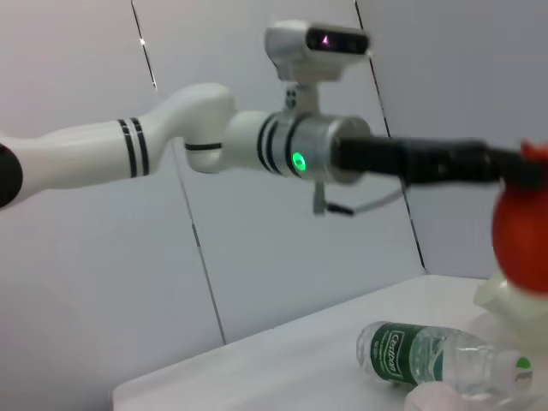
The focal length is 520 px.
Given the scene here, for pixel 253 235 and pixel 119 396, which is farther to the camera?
pixel 253 235

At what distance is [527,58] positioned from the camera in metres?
0.688

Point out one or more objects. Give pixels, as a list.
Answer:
- orange (520,229)

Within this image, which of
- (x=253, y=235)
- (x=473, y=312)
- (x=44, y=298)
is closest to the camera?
(x=473, y=312)

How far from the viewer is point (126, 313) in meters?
0.866

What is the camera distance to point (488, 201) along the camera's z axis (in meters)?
0.818

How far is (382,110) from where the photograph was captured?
1.008 metres

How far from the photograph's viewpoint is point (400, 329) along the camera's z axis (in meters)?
0.527

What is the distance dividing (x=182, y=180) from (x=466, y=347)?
1.887 ft

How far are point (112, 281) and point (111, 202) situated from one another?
13.0cm

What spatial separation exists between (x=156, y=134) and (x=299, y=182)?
18.05 inches

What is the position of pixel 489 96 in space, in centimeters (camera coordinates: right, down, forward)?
(30.5, -16.1, 76.2)

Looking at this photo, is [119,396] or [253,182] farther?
[253,182]

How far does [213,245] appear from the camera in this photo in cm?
91.2

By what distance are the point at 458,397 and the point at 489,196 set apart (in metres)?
0.478

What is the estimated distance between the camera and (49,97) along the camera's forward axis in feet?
2.761

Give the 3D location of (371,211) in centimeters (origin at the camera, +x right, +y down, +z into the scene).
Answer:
(17.6, 0.9, 99.7)

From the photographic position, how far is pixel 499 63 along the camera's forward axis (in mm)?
730
